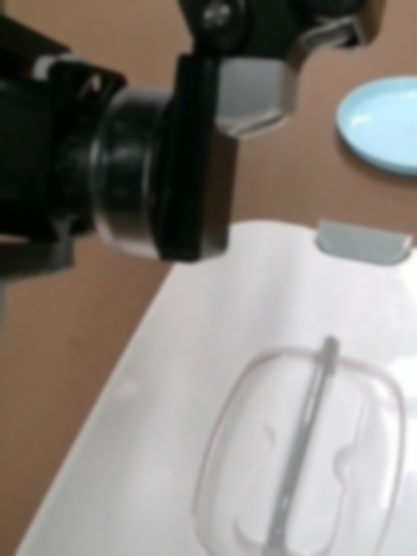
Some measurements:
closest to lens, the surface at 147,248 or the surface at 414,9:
the surface at 147,248
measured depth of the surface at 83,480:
35.8 cm
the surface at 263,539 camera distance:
32.4 cm
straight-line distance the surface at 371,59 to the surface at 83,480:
69.8 cm
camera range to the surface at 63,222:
14.1 cm
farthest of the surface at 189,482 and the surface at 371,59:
the surface at 371,59
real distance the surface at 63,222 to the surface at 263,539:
23.3 cm
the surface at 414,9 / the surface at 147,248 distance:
96.2 cm
